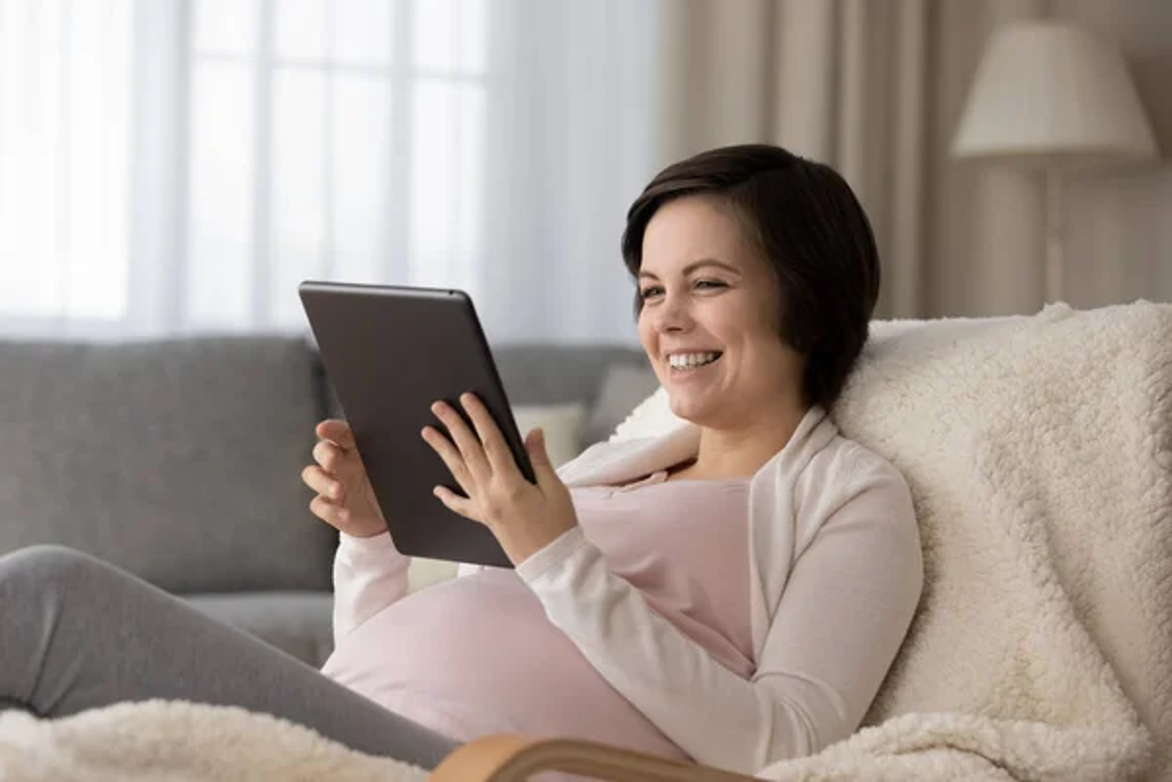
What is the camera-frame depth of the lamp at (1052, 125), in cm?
618.3
